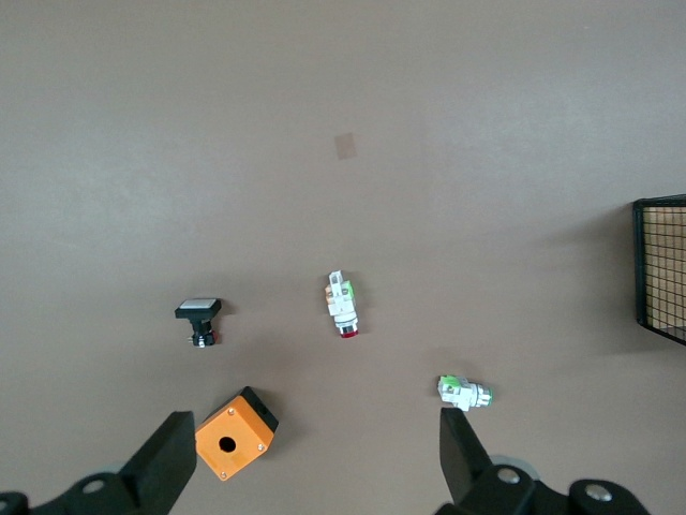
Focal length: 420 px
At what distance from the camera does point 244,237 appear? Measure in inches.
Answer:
21.3
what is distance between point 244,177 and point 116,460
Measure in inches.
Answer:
17.9
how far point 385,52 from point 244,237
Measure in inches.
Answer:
11.3
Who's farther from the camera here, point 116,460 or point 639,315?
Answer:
point 116,460
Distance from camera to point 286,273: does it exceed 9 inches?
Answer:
yep
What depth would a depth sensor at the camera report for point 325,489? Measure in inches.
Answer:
23.0
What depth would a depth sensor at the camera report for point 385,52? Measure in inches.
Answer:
19.5
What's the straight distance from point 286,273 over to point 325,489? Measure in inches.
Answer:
12.3
